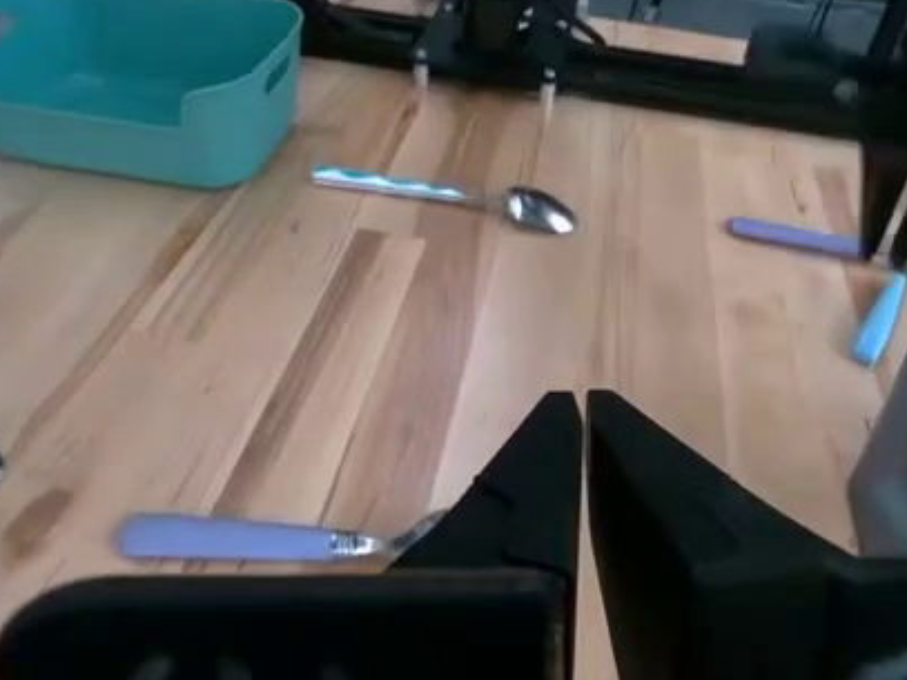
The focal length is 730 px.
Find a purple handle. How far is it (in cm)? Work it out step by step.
Location: (157, 533)
Endpoints: (119, 534), (333, 540)
Span in pixels = sqrt((333 - 119)^2 + (540 - 534)^2) = 214 px
Actual span: about 8.6 cm
Depth = focal length * actual span / span in pixels = 730 * 8.6 / 214 = 29.3 cm
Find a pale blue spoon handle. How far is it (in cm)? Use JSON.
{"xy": [881, 322], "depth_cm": 42.4}
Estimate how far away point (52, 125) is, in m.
0.454
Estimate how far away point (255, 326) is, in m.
0.385
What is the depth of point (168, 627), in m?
0.035
